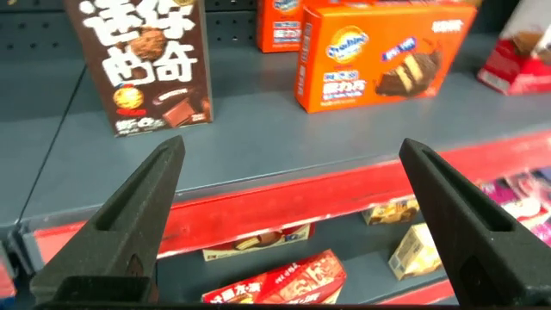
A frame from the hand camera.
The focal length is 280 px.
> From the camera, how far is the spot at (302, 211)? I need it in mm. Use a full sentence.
The distance from the camera to the spot at (302, 211) is 247 millimetres.
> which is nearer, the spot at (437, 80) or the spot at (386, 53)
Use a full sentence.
Of the spot at (437, 80) and the spot at (386, 53), nearest the camera position is the spot at (386, 53).
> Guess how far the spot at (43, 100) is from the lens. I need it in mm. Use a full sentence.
The scene depth at the spot at (43, 100) is 310 millimetres.
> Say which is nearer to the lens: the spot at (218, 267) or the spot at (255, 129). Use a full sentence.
Between the spot at (218, 267) and the spot at (255, 129), the lens is nearest to the spot at (255, 129).
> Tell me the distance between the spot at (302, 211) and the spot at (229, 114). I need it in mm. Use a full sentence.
Measured in 3D, the distance from the spot at (302, 211) to the spot at (229, 114) is 132 millimetres.
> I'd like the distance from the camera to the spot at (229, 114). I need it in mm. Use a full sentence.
Along the camera's viewing axis, the spot at (229, 114) is 304 millimetres out.
